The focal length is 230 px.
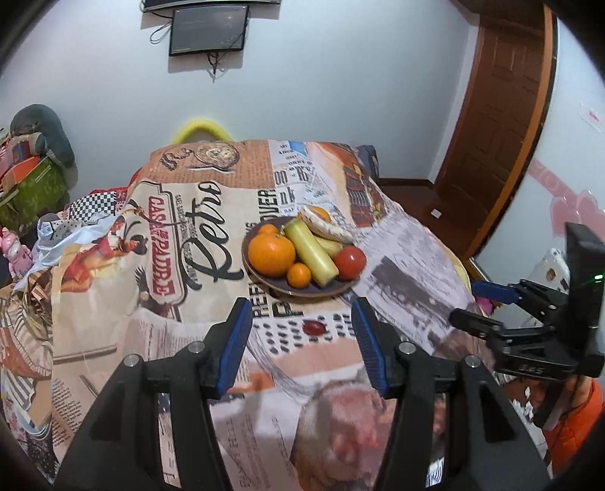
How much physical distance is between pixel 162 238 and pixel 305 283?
267mm

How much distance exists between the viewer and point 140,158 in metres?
1.069

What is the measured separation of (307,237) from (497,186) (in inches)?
77.24

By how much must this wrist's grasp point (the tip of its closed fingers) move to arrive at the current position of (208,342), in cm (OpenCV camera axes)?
(-3.7, 0.5, -4.9)

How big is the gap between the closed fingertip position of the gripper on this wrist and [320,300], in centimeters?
20.0

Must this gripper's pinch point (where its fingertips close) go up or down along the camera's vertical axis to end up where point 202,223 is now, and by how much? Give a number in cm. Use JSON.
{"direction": "up", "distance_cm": 7.2}

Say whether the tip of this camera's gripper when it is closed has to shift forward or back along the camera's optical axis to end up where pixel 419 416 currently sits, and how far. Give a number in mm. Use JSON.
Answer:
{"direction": "back", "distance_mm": 85}

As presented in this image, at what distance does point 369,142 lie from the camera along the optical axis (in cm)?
160.0

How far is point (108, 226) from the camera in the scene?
0.517 meters

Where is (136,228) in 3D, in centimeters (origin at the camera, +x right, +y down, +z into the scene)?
(-30.0, -2.7, 34.0)

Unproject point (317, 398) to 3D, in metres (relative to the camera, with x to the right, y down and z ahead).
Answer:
(0.015, 0.166, 0.210)

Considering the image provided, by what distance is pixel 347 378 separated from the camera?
0.770 ft

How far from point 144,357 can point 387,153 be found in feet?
6.458

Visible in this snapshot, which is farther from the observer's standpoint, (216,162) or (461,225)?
(461,225)

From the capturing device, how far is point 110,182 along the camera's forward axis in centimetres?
105.0

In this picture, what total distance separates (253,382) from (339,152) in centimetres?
65.1

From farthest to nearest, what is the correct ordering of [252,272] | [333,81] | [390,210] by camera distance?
[333,81], [390,210], [252,272]

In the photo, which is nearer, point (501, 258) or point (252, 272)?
point (252, 272)

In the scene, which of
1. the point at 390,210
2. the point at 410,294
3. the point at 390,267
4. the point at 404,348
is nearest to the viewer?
the point at 404,348

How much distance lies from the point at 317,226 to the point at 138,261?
0.294 meters

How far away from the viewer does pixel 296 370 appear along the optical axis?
0.786 ft

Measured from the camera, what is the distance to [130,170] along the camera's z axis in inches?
42.62

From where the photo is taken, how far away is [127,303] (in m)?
0.257

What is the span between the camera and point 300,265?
31.9 centimetres

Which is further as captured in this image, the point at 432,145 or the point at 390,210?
the point at 432,145

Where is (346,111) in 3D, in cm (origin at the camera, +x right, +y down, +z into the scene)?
(28.6, -88.6, 136.4)

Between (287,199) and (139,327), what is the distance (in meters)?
0.392
